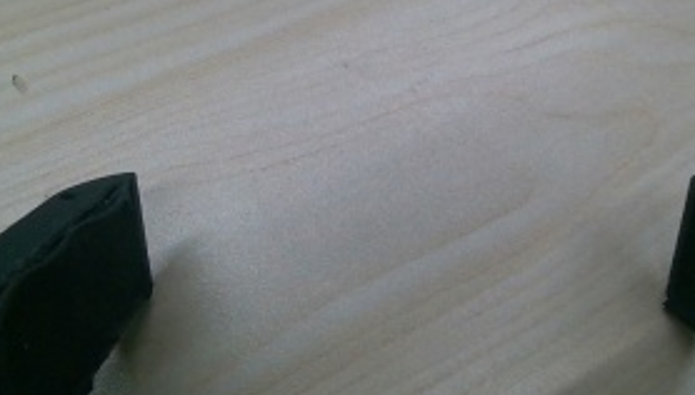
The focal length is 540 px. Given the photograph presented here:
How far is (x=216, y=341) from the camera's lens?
0.10 meters

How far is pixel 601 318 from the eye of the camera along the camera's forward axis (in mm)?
94

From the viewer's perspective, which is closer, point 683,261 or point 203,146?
point 683,261

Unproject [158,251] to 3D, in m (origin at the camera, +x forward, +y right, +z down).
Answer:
(0.101, -0.035, 0.010)

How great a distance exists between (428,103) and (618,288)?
0.165ft

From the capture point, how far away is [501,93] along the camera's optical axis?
0.11 meters

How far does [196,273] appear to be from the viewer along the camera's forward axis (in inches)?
3.92

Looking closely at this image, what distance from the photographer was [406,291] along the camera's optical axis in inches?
3.82

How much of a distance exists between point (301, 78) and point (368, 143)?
0.070 feet

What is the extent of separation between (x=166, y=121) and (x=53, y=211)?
4.3 centimetres

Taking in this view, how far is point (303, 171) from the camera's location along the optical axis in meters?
0.11

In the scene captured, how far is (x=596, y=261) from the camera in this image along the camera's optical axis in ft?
0.32

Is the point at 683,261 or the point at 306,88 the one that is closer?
the point at 683,261

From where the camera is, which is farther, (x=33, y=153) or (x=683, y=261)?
(x=33, y=153)

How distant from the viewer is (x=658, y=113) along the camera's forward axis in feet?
0.36

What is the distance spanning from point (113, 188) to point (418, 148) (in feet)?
0.19

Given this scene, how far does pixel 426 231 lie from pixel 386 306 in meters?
0.02

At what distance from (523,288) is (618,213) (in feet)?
0.08

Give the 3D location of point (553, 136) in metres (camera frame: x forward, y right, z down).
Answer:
(0.109, 0.042, -0.012)

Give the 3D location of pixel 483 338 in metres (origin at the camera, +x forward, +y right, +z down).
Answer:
(0.093, 0.023, 0.024)

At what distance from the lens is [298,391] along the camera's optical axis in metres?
0.09
